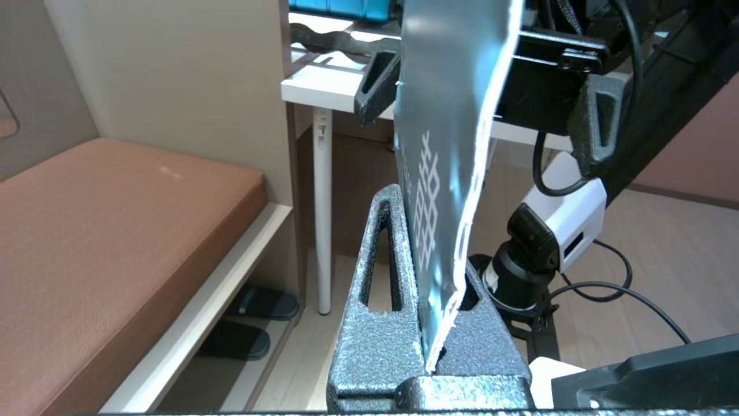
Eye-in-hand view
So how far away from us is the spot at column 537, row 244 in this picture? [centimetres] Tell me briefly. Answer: The distance between the lens and the spot at column 537, row 244 is 49.2 centimetres.
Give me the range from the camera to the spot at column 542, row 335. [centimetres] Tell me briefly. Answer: Along the camera's viewing axis, the spot at column 542, row 335 is 53.1 centimetres out.
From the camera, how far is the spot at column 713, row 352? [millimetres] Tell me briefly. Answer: The depth of the spot at column 713, row 352 is 182 millimetres.
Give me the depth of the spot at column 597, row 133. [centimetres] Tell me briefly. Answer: The camera is separated from the spot at column 597, row 133 by 16.4 centimetres.
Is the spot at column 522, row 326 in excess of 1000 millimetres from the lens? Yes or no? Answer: No.
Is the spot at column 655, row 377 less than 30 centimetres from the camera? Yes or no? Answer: Yes.
